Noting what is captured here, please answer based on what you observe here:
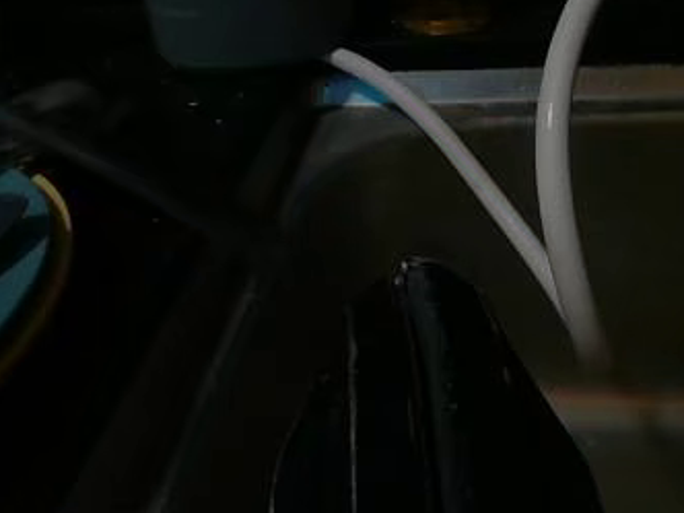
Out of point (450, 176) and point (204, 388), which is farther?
point (450, 176)

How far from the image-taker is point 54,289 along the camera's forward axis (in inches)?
8.47

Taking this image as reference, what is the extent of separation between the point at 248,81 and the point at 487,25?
12.9 centimetres

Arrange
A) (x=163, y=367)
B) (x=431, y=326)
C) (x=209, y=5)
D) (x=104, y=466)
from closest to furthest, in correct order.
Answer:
(x=431, y=326) → (x=104, y=466) → (x=163, y=367) → (x=209, y=5)

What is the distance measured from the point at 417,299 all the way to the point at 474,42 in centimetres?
34.7

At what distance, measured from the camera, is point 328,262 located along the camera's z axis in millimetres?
375

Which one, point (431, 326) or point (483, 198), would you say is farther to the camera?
point (483, 198)

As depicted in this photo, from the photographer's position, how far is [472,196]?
40.6 centimetres

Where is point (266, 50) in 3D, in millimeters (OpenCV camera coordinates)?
(-37, -101, 397)

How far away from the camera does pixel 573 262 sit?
0.863ft

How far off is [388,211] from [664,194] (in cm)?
13.8

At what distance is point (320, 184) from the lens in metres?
0.377

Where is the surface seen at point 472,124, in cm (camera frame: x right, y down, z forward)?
(6.5, -6.6, 40.8)

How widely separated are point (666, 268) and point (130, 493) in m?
0.311

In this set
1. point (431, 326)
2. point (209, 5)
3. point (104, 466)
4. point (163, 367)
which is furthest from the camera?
point (209, 5)

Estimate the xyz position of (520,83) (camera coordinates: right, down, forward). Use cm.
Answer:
(9.0, -8.7, 41.0)

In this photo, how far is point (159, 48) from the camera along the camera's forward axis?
424mm

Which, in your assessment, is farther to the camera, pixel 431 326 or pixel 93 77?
pixel 93 77

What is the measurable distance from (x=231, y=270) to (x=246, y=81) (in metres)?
0.136

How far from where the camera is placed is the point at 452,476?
71 mm

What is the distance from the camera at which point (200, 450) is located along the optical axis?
0.252 meters

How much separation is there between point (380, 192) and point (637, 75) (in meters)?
0.139

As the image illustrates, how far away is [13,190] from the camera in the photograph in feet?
0.818
